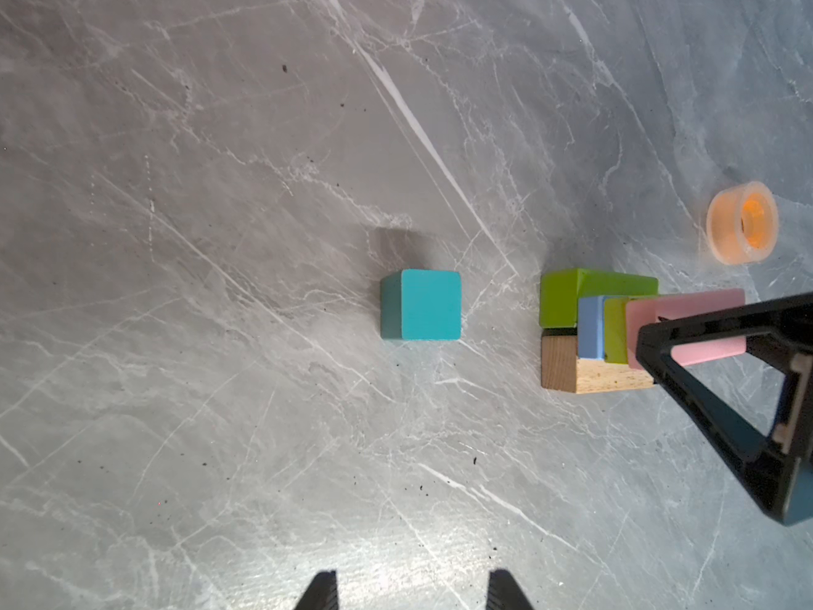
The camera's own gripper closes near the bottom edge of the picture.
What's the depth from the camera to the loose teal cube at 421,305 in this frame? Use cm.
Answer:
Depth: 18.6 centimeters.
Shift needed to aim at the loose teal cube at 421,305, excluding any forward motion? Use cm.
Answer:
0.6 centimeters right and 2.5 centimeters up.
